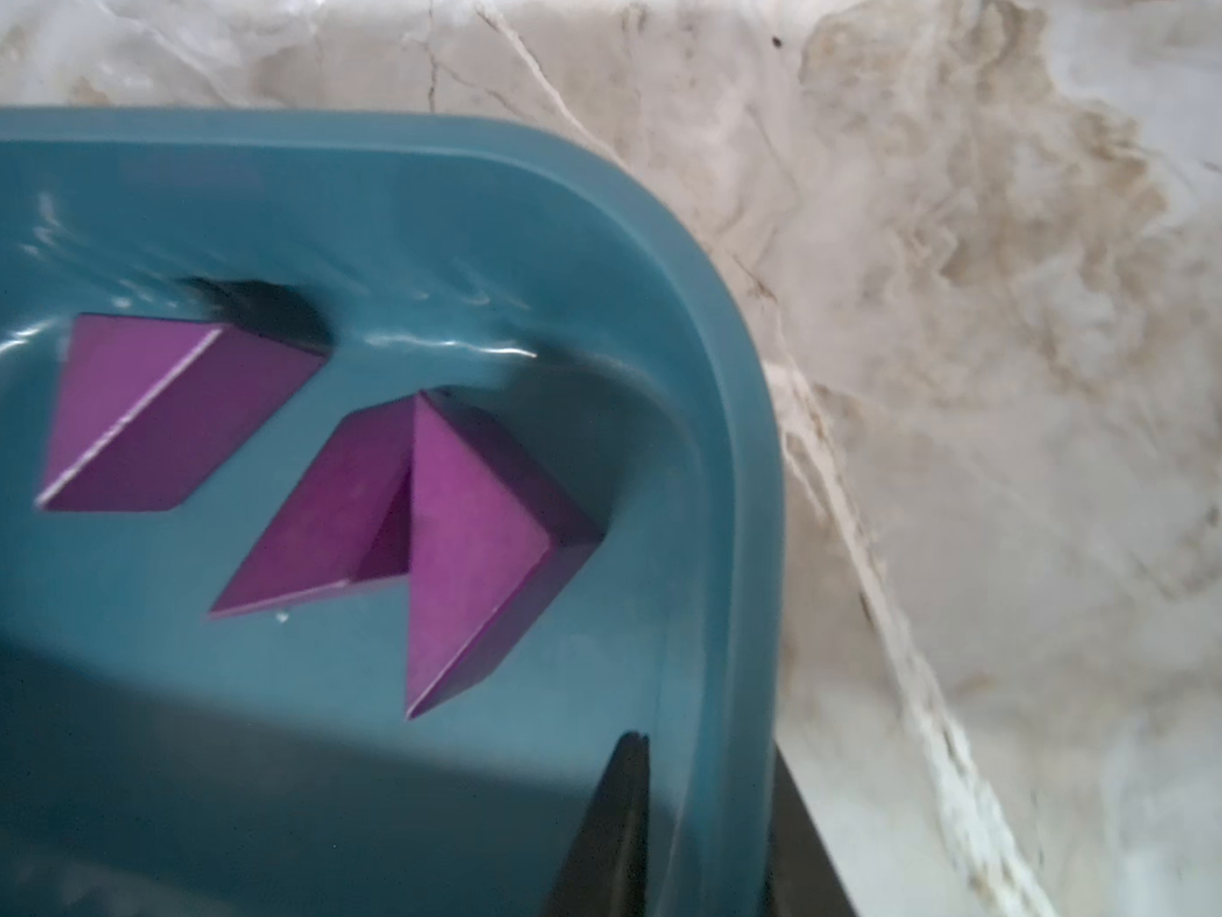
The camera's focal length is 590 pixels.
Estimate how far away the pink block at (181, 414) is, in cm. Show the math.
Physical size: about 4.5 cm
Endpoints: (173, 506), (190, 321)
Size in pixels = sqrt((190 - 173)^2 + (506 - 321)^2) = 186 px
Distance from the camera = focal length * physical size / size in pixels = 590 * 4.5 / 186 = 14.3 cm
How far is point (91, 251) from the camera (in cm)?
14.4
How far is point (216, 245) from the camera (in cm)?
13.2
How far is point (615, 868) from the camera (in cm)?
6.7
